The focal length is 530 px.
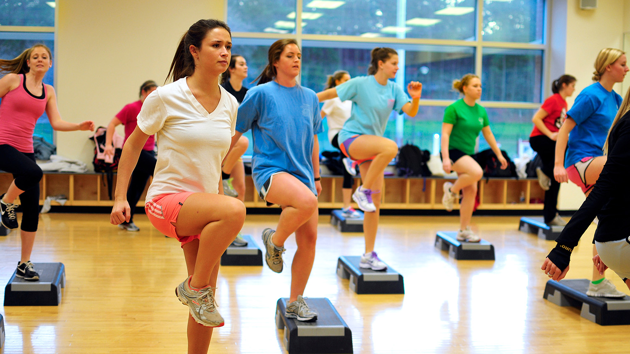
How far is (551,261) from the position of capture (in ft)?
5.87

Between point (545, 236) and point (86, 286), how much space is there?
4.61 metres

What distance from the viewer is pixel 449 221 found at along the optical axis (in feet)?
23.5

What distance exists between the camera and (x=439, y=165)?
24.4 ft

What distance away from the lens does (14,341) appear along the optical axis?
2.63 m

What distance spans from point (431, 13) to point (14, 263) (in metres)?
6.29

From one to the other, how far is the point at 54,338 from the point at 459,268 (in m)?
3.08

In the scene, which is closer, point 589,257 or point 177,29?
point 589,257

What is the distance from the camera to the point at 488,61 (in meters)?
8.05

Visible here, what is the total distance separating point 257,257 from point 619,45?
6.45 meters

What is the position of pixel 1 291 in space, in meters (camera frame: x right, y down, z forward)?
(-2.02, 0.74, 3.45)

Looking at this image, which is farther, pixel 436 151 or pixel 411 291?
pixel 436 151

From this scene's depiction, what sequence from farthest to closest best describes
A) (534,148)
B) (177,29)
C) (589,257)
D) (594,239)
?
(177,29)
(534,148)
(589,257)
(594,239)

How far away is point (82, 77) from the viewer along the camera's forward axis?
6973 millimetres

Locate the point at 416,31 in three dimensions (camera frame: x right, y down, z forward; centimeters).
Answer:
(148, -213, 784)

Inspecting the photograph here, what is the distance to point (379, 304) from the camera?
3420 millimetres

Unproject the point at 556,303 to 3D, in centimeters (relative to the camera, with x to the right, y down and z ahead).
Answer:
(158, 83, 350)

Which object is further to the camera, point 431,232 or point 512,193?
point 512,193

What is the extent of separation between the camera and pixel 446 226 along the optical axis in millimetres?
6695

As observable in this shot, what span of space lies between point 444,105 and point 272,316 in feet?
18.2

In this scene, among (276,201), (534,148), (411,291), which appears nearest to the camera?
(276,201)

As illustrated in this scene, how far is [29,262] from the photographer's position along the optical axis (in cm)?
330

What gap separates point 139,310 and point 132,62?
4.70 m
